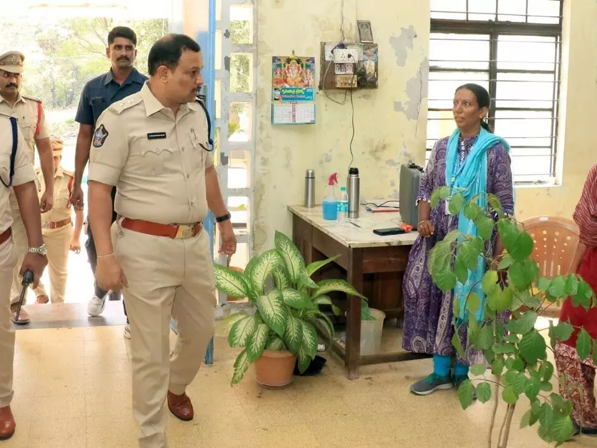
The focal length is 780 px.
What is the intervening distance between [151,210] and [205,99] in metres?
1.12

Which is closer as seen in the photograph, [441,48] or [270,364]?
[270,364]

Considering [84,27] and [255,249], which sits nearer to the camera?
[255,249]

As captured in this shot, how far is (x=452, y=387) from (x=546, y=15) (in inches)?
131

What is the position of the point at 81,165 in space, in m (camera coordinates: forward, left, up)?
(4.27, 1.19, 0.32)

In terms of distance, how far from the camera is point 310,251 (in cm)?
478

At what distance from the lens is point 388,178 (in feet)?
17.1

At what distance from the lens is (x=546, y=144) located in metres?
6.19

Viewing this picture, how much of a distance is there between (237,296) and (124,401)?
0.76 meters

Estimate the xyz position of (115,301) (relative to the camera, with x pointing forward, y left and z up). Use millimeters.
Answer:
(5399, 1263, -536)

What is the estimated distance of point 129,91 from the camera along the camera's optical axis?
168 inches

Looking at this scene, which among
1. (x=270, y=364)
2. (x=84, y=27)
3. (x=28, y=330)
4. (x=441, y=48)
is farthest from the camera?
(x=84, y=27)

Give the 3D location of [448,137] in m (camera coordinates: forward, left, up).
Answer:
(3.81, -0.72, 0.42)

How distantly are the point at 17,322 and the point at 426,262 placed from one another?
2519mm

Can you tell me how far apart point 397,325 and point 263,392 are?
152 centimetres

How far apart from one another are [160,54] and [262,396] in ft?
5.85

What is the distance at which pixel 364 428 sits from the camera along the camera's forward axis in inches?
137

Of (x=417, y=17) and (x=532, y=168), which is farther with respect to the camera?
(x=532, y=168)

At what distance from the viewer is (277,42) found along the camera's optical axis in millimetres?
4869

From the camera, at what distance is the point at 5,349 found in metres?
3.20

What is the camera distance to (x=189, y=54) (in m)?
2.83

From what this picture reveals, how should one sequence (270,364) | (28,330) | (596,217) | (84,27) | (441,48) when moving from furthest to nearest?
(84,27), (441,48), (28,330), (270,364), (596,217)

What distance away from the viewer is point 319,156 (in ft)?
16.6
